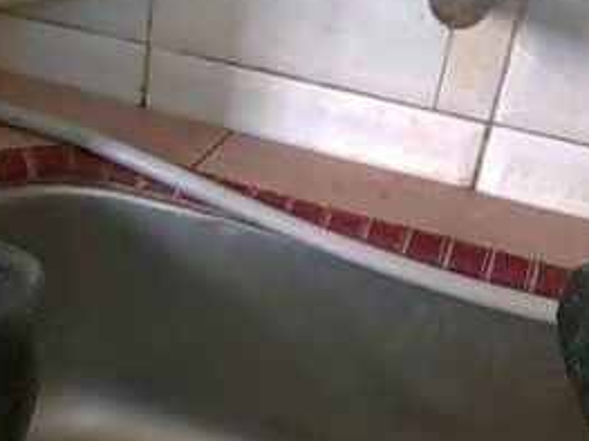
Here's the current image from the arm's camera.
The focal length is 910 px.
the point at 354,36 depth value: 46.5cm
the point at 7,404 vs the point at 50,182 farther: the point at 50,182
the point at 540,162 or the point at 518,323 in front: the point at 518,323
